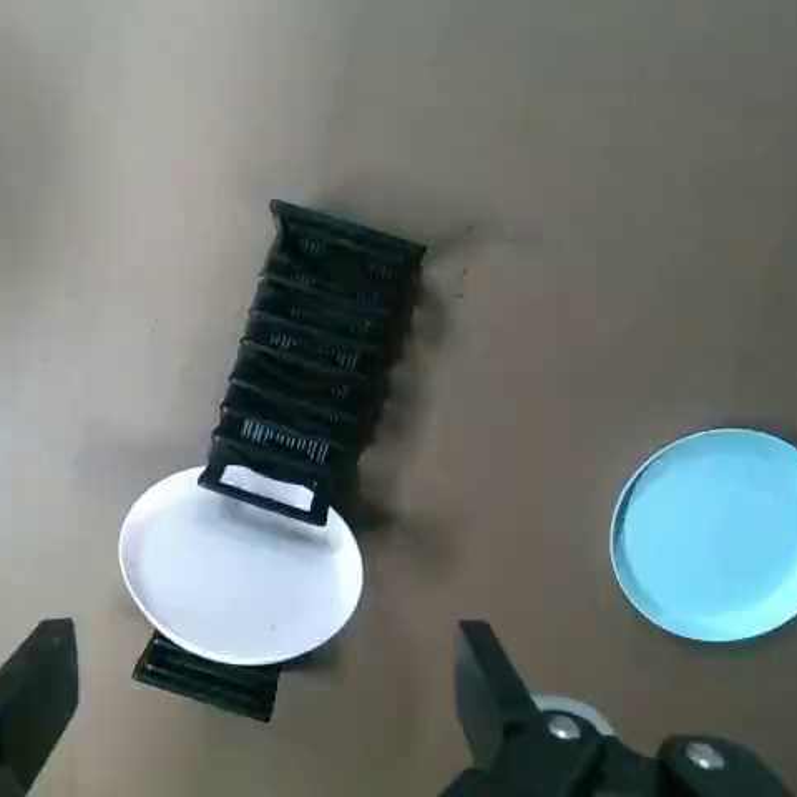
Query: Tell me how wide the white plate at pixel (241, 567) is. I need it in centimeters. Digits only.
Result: 18.4
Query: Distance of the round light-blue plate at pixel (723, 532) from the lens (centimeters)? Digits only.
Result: 54.9
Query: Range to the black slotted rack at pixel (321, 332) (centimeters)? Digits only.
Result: 51.4
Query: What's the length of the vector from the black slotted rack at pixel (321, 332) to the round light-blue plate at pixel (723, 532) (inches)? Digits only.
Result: 15.2
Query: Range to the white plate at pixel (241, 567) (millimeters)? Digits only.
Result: 498
